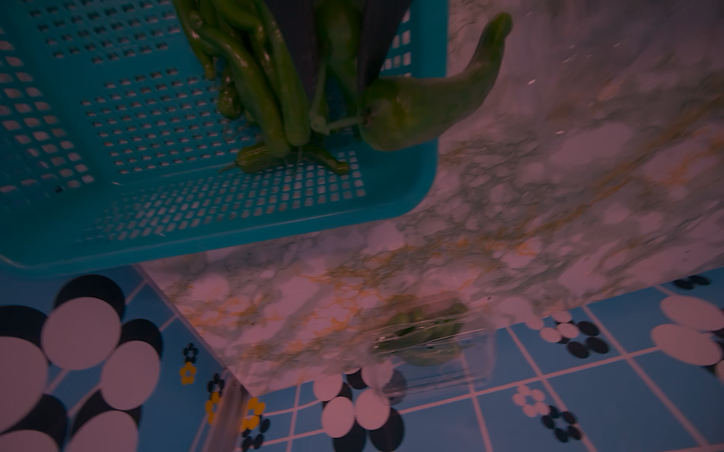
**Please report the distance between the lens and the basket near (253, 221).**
Around 19.7 cm.

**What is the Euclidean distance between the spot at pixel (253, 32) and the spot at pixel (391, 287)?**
Close to 30.6 cm.

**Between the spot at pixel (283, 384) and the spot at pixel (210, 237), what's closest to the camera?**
The spot at pixel (210, 237), by the look of it.

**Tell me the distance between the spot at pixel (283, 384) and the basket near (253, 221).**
Approximately 37.9 cm.

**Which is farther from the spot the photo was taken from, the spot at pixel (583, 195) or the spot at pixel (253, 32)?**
The spot at pixel (583, 195), it's more distant.

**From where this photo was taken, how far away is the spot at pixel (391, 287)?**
About 36.4 cm.

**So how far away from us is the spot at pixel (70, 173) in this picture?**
Roughly 24.8 cm.

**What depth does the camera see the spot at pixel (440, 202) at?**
Looks like 30.5 cm.

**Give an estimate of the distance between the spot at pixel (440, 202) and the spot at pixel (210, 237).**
About 24.6 cm, straight-line.

